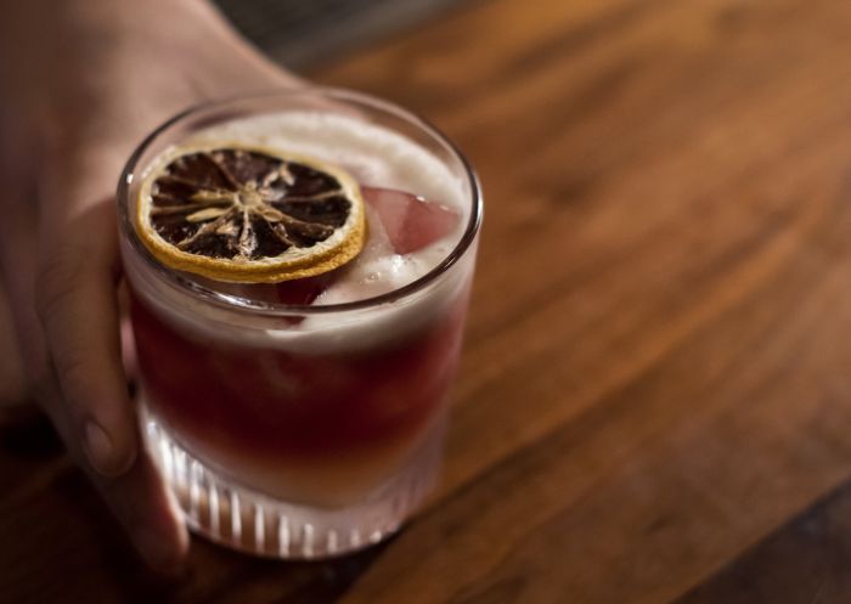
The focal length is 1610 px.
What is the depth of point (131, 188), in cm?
39.1
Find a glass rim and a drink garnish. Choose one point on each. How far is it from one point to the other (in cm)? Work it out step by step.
Glass rim: pixel (302, 309), depth ≈ 35.5 cm
Drink garnish: pixel (251, 214), depth ≈ 37.9 cm
Offset in the image plane ≈ 2.6 cm
Depth offset = 37.9 - 35.5 = 2.4 cm
Distance = √(offset in the image plane² + depth offset²) = √(2.6² + 2.4²) = 3.5 cm
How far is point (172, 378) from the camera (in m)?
0.390
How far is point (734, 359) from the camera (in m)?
0.471
